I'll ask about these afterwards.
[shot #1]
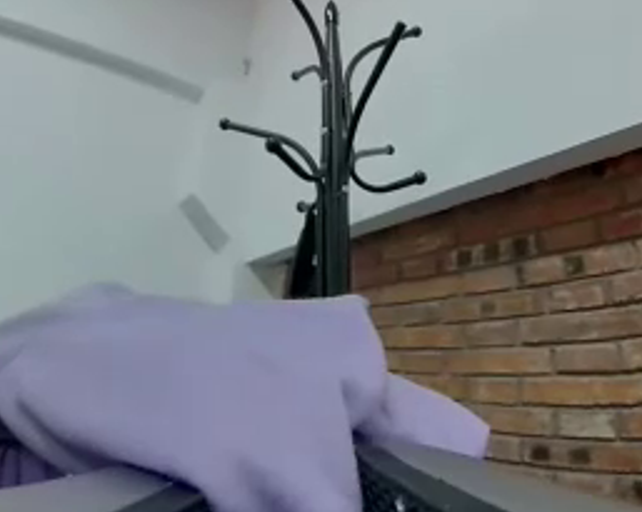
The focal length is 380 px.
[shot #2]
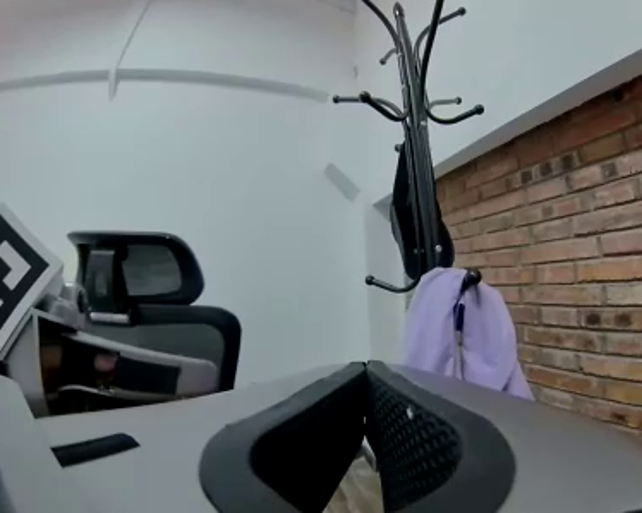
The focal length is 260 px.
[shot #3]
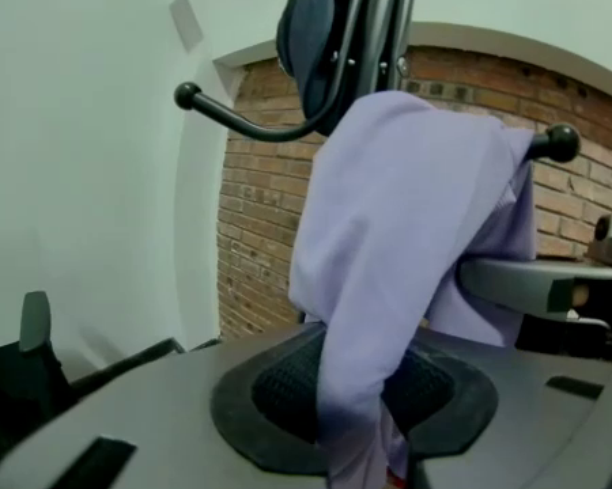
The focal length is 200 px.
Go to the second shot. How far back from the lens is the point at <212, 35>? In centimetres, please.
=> 120.9 centimeters
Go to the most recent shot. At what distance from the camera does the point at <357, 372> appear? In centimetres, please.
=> 7.7 centimeters
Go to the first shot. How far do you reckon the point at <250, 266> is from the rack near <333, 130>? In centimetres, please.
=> 84.7 centimeters
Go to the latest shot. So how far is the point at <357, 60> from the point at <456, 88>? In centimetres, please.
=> 49.7 centimeters
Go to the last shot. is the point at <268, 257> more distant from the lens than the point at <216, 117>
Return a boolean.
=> true
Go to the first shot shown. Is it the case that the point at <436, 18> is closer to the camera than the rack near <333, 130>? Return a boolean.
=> false
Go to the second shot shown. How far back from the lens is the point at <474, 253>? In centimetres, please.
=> 80.8 centimeters
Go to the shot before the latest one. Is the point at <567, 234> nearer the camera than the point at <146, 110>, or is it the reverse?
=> the point at <567, 234>
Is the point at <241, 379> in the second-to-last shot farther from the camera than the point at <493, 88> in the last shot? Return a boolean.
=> true
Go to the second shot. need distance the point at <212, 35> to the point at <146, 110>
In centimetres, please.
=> 60.4 centimeters
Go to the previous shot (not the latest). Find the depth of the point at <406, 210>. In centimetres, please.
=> 47.6 centimeters
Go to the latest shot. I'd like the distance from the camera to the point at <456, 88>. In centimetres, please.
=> 35.4 centimeters
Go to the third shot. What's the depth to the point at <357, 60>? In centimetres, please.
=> 11.7 centimeters
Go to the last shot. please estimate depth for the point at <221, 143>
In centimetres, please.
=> 81.0 centimeters
